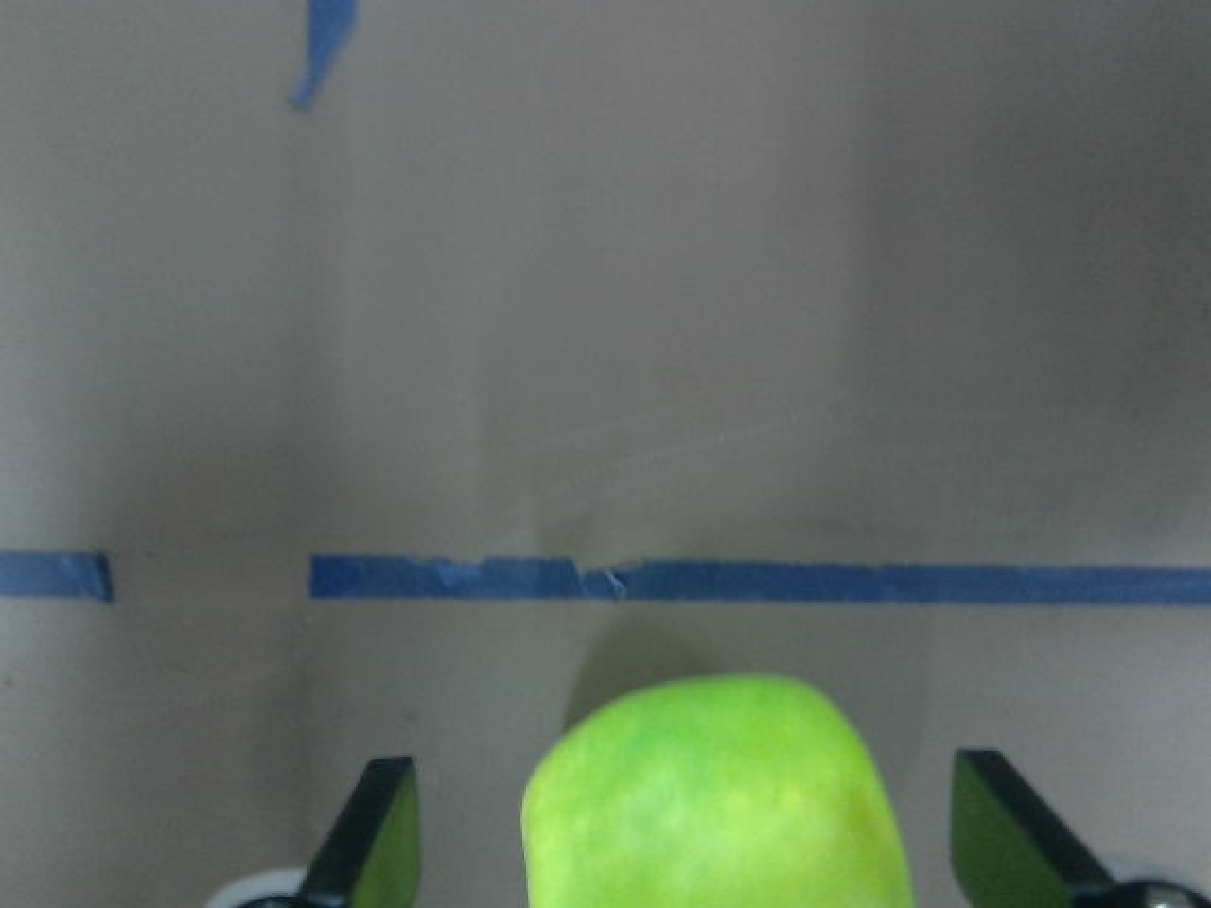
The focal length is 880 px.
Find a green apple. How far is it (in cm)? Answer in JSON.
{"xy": [725, 789], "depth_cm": 17.5}
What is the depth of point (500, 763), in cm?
20.9
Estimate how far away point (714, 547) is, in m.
0.208
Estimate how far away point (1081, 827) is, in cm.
23.0
